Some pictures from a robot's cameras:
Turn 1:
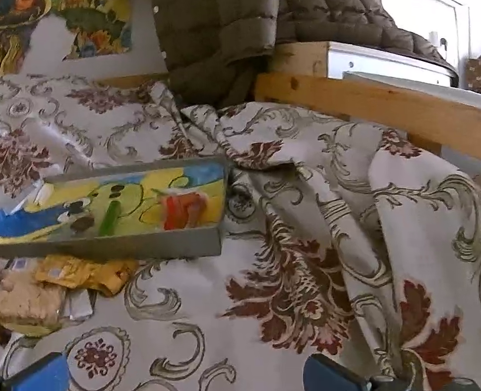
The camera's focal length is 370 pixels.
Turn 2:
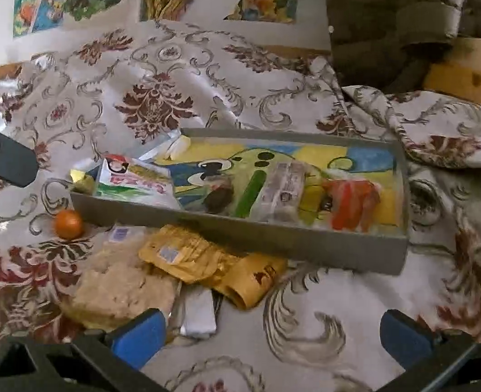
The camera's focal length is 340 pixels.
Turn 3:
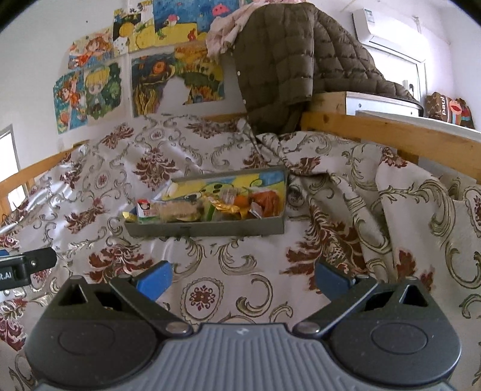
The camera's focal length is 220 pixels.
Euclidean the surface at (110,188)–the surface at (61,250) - 309 millimeters.
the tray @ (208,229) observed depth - 406 millimeters.
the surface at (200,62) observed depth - 1047 millimeters.
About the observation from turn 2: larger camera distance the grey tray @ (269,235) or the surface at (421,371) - The grey tray @ (269,235).
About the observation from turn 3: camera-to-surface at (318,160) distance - 433 millimeters.
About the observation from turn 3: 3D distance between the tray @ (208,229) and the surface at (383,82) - 807 millimeters.
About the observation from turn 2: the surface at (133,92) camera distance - 618 millimeters.
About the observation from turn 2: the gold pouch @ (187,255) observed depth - 250 millimeters.
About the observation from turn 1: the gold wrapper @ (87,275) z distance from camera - 353 millimeters.
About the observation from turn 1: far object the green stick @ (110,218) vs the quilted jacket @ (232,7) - The quilted jacket.
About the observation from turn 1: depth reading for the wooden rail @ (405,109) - 446 millimeters.
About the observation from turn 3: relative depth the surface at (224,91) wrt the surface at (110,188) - 513 millimeters.
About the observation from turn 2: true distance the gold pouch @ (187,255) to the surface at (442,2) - 632 millimeters.
